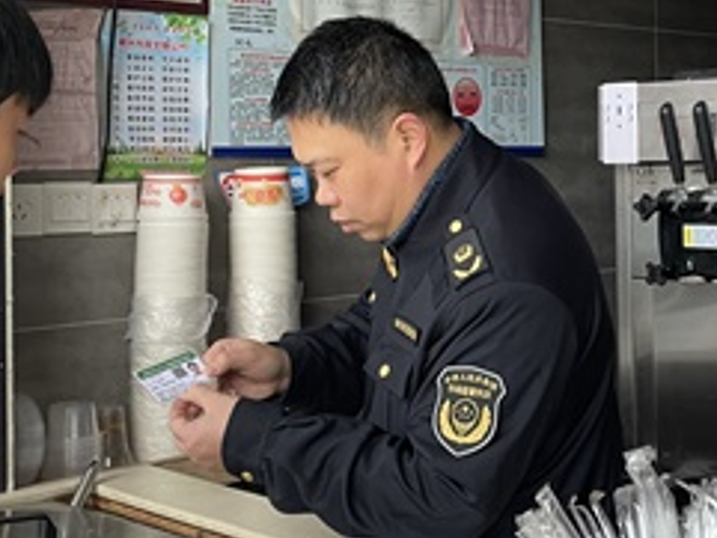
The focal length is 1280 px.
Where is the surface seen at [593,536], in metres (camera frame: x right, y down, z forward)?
(0.21, 0.24, 1.16)

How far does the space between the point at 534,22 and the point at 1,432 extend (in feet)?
6.28

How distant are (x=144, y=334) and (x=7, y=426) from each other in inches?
15.0

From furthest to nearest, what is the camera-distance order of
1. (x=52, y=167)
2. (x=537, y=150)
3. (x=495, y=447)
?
(x=537, y=150)
(x=52, y=167)
(x=495, y=447)

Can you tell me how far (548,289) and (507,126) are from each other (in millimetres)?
1849

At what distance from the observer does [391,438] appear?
1807mm

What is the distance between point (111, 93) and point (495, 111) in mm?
1166

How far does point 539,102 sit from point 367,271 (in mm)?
770

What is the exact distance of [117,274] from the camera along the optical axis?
9.73ft

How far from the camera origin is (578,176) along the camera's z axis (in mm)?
3834

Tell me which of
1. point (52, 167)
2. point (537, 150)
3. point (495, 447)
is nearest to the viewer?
point (495, 447)

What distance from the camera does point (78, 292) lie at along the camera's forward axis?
2.91 metres

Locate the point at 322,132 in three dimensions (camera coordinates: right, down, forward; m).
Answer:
(-0.06, -0.22, 2.04)

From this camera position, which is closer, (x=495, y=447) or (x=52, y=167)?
(x=495, y=447)

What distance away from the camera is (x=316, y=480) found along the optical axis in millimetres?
1809

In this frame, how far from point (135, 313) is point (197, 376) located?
632mm

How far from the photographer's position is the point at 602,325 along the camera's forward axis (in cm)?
197

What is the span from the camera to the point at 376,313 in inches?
88.9

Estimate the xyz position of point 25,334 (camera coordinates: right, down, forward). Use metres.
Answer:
(-0.71, 0.14, 2.85)

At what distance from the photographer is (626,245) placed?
2.94m

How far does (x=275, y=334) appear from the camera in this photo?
2983 millimetres

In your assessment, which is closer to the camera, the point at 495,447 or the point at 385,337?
the point at 495,447
